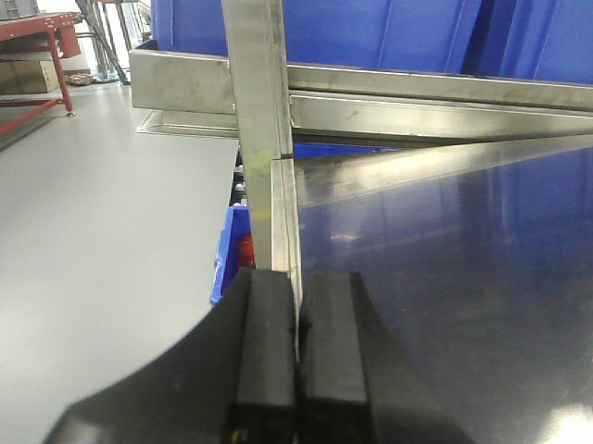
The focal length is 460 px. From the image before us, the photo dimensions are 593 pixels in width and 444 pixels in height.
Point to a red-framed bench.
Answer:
(38,29)

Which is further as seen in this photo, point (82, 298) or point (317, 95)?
point (82, 298)

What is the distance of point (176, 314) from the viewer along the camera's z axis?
1373 mm

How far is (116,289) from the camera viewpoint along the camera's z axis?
4.916ft

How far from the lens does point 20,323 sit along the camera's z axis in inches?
54.23

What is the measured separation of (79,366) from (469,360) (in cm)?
120.0

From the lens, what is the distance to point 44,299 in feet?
4.832

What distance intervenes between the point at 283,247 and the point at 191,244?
1.394m

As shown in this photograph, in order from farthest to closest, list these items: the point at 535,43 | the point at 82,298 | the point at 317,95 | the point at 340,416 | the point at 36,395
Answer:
the point at 82,298, the point at 36,395, the point at 535,43, the point at 317,95, the point at 340,416

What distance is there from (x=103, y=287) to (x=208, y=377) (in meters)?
1.576

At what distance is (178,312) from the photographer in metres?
1.385

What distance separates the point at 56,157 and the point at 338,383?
288.5 cm

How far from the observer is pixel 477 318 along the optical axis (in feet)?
0.967

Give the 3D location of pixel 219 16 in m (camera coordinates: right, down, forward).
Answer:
(-0.088, -0.241, 0.598)

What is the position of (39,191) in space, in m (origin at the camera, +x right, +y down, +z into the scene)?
(-1.198, -0.050, 2.232)

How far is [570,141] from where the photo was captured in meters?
0.557

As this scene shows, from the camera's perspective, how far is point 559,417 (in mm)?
235

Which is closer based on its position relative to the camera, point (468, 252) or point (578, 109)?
point (468, 252)
